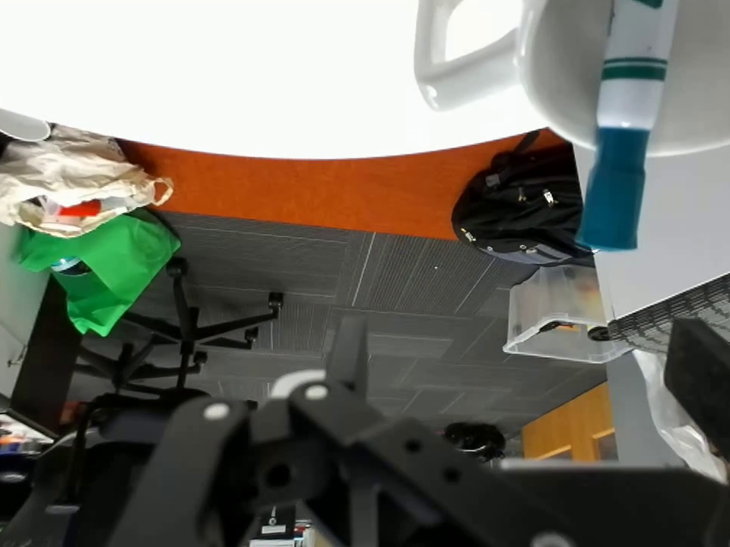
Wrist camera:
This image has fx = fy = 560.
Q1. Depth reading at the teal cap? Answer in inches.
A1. 6 inches

